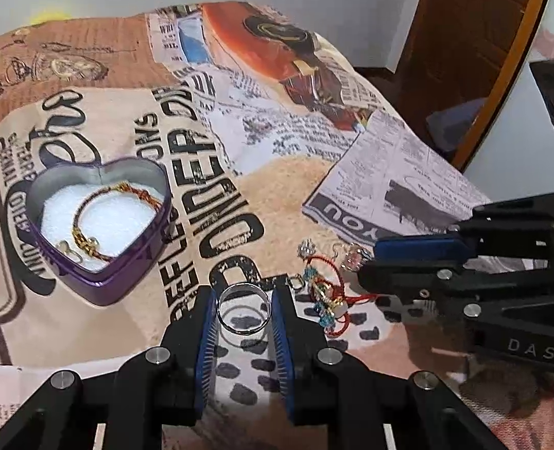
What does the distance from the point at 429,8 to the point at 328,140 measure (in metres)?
1.98

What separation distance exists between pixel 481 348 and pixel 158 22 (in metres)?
0.75

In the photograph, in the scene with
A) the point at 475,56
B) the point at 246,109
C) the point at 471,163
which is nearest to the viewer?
the point at 246,109

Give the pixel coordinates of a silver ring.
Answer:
(245,308)

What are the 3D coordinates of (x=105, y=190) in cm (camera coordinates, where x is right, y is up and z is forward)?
(-11.4, 2.3, 18.9)

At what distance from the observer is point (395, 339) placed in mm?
148

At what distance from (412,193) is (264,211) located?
181 mm

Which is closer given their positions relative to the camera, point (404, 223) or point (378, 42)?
point (404, 223)

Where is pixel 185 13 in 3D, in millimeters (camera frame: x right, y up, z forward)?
(-192, 473, 568)

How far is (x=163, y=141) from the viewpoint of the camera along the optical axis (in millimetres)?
255

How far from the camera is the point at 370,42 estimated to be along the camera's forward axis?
1.78 meters

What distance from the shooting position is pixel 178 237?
0.21 meters

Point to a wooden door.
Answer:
[487,14]

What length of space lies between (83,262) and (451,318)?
184 millimetres

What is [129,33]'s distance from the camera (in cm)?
50.9

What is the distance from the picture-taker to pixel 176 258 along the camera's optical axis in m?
0.19

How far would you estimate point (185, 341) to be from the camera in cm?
8.6

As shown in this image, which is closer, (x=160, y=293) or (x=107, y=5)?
(x=160, y=293)

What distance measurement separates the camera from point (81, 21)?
0.46m
